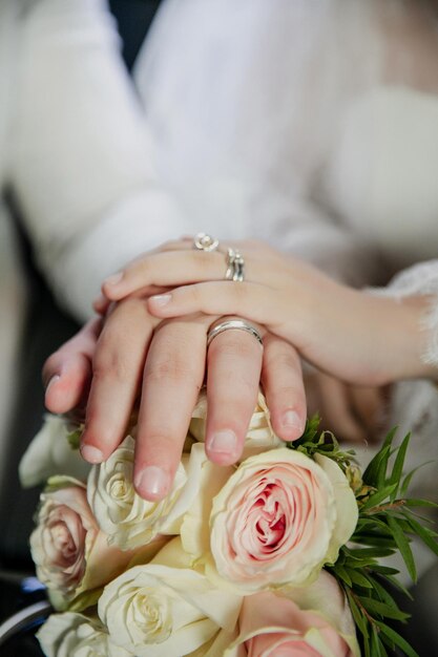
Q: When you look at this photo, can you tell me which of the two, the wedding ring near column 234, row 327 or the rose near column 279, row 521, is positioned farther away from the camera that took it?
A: wedding ring
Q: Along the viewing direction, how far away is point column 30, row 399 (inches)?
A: 21
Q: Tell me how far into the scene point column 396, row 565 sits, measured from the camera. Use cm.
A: 37
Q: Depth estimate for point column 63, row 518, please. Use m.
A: 0.38
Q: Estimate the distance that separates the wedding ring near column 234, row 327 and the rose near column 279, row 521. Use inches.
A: 4
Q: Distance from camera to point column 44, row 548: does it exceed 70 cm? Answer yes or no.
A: no
